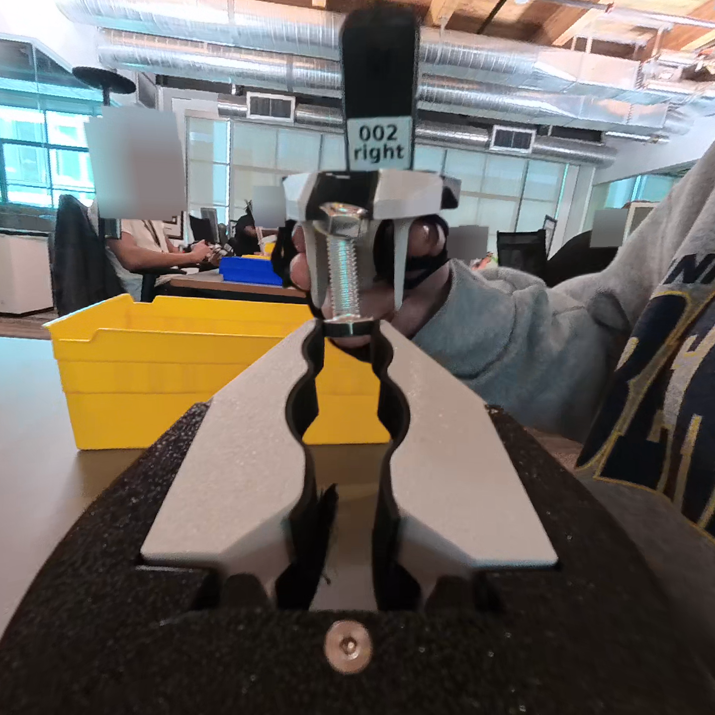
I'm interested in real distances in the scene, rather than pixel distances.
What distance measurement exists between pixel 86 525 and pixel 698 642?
28.3 centimetres

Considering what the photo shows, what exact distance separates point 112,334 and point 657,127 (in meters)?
6.327

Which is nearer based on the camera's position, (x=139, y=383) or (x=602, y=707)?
(x=602, y=707)

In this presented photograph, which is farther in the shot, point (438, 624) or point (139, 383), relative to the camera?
point (139, 383)

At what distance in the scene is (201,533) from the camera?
0.065 m

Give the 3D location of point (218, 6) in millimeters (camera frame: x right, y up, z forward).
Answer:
(-1297, 3254, 3793)

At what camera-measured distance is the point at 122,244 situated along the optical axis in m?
1.755

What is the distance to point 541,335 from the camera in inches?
13.09

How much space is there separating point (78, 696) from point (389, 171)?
0.500 feet

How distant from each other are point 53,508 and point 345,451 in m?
0.215

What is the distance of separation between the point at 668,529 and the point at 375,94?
1.015ft

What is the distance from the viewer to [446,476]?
0.077 meters

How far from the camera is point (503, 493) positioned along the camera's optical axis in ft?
0.244

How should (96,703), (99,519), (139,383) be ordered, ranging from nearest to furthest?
(96,703) < (99,519) < (139,383)

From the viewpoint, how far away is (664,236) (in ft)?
1.095

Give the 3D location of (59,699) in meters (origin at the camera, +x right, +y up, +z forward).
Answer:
(-0.033, -0.038, 0.043)

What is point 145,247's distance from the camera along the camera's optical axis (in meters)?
1.973

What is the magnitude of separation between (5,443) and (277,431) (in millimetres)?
354

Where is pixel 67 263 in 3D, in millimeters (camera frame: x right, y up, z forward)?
(-1322, 425, 1807)

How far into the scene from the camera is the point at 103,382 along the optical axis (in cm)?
29.9

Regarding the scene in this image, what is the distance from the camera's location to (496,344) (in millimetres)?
320

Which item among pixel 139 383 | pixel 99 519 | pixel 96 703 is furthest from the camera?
pixel 139 383
